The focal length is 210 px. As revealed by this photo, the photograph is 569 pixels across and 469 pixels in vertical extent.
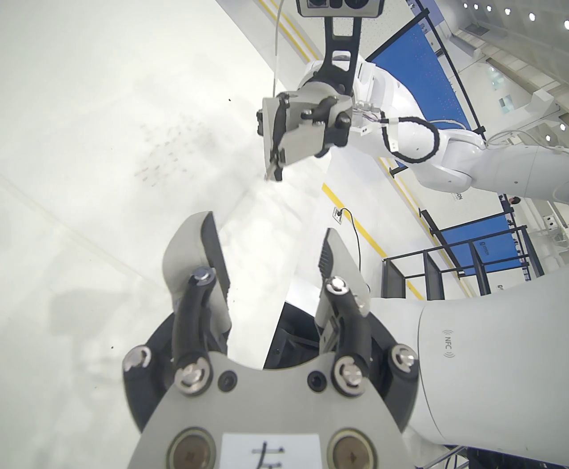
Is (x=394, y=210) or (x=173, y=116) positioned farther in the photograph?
(x=394, y=210)

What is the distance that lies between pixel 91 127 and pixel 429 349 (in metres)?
0.519

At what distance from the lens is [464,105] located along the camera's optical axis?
2.206 meters

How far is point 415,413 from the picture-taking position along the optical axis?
0.286 metres

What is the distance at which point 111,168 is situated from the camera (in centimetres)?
22.9

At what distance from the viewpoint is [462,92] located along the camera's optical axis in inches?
83.72

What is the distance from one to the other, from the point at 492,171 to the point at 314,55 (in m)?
2.843

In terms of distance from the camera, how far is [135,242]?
228 millimetres

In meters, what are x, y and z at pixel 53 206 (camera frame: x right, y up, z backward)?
(-0.211, 0.026, -0.187)

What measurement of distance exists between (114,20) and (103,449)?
0.518m

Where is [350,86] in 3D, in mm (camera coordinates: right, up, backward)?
(82, 162, -228)

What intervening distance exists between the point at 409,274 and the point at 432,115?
187.9 centimetres

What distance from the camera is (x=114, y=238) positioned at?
21.5 cm

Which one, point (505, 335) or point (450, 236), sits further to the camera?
point (450, 236)

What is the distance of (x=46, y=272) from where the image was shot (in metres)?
0.174

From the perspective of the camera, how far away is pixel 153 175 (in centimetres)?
25.8

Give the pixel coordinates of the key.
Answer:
(268, 174)

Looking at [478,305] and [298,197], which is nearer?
[478,305]
